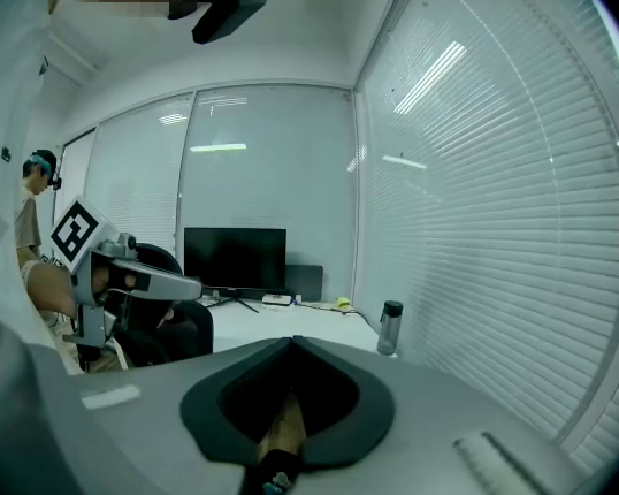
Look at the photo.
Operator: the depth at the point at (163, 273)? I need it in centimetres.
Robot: Around 14.8 cm.
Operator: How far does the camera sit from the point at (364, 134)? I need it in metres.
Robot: Somewhere near 1.070 m.
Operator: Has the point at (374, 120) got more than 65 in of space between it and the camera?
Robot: No.
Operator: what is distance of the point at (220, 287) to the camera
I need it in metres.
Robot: Roughly 0.944 m.
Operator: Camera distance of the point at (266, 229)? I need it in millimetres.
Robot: The depth is 989 mm.
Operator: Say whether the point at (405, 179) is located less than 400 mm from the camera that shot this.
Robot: No.
